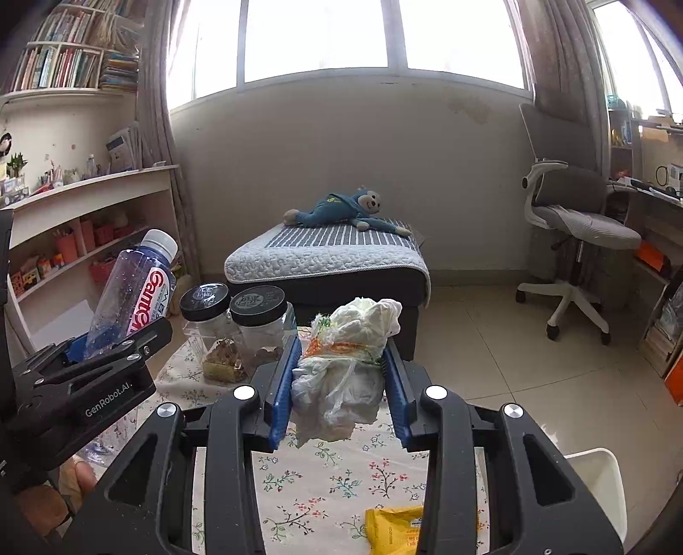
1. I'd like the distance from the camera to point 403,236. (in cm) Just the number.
78.5
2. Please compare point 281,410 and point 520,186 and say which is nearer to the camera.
point 281,410
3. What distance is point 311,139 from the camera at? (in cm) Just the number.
107.5
